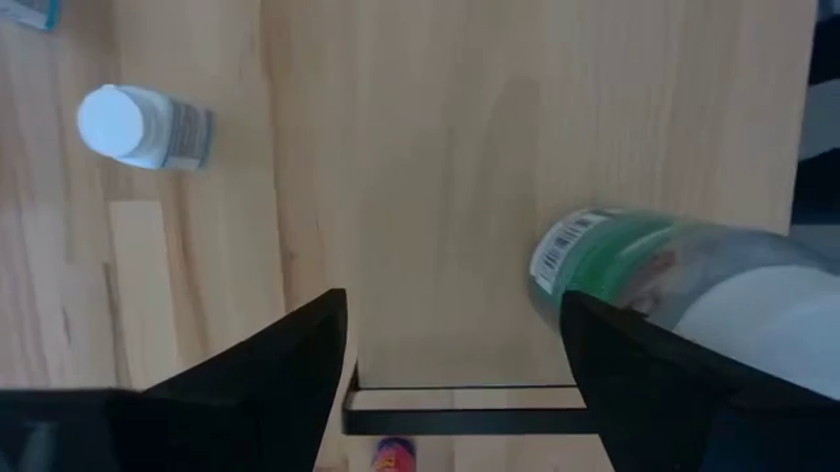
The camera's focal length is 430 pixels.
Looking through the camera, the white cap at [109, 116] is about 245 millimeters away.
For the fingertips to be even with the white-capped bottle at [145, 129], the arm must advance 160 millimeters.
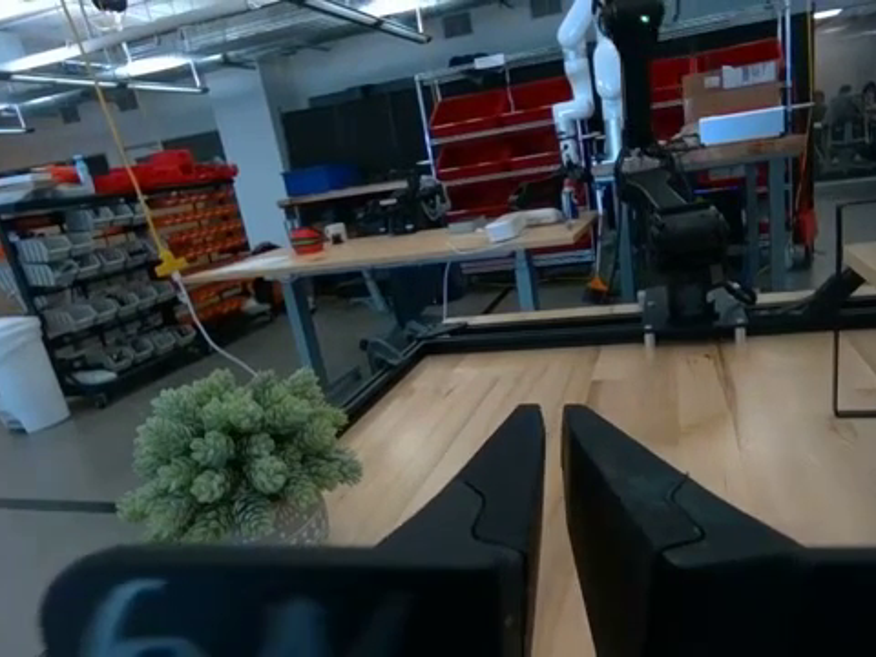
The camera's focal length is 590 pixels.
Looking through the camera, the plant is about 360 millimeters away.
